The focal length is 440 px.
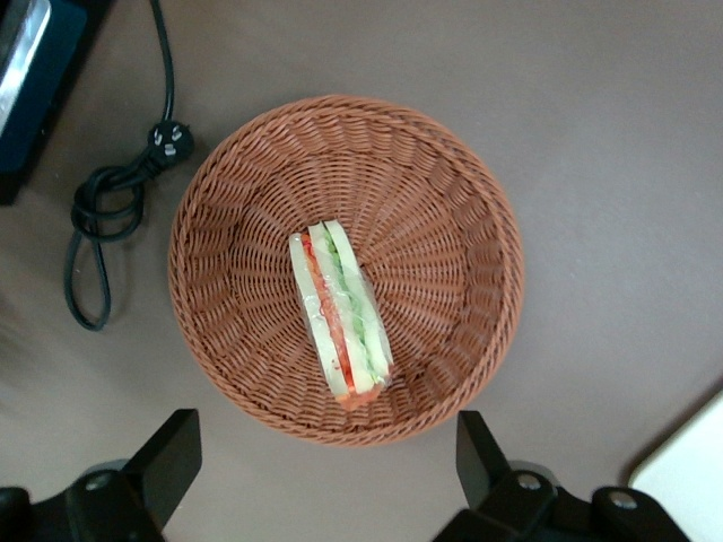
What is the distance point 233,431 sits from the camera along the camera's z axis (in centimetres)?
45.9

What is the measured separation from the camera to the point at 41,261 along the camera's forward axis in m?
0.43

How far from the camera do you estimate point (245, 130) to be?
0.34m

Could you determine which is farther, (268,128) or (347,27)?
(347,27)

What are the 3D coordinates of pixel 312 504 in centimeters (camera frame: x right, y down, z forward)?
(-5.6, 24.5, 47.0)

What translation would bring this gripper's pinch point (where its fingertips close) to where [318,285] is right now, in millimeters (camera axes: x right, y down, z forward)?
(-24, -46, 180)

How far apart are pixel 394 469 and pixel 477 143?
0.33 meters

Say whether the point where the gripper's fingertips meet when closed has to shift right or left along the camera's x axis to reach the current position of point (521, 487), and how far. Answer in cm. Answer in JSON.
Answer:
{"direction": "right", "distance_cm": 4.9}

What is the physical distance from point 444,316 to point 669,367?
0.22 meters

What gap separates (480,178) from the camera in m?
0.33

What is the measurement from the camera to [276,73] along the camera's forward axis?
379 millimetres

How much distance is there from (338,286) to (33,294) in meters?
0.34

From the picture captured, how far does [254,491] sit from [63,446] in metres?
0.22

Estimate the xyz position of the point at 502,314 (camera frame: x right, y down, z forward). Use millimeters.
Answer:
(109, 30, 347)

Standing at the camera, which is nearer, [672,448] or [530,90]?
[530,90]

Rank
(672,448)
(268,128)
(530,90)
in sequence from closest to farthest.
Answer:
(268,128)
(530,90)
(672,448)

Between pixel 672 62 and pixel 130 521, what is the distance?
454mm

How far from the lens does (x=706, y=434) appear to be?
0.41 metres

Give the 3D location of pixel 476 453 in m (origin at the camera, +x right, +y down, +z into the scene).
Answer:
(0.031, 0.048, 0.120)

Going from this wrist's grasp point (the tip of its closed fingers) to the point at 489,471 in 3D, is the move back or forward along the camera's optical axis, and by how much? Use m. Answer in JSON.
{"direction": "back", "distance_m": 0.051}

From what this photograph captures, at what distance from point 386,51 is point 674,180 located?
0.878 ft

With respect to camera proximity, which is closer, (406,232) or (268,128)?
(268,128)

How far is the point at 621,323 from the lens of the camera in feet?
1.31

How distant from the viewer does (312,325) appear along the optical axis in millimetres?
326

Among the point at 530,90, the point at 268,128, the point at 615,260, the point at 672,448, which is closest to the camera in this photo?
the point at 268,128

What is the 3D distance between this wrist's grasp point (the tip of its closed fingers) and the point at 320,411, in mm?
254

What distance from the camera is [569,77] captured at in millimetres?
360
